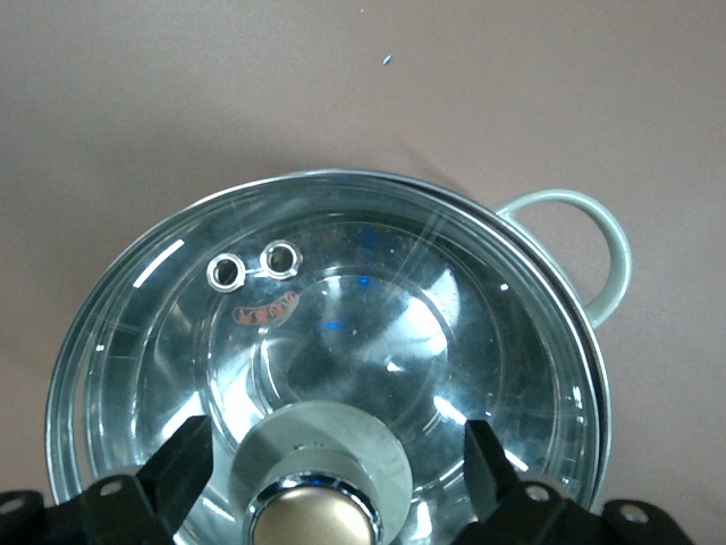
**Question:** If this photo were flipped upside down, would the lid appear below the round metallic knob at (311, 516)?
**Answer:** yes

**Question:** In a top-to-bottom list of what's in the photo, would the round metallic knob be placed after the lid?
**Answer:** yes

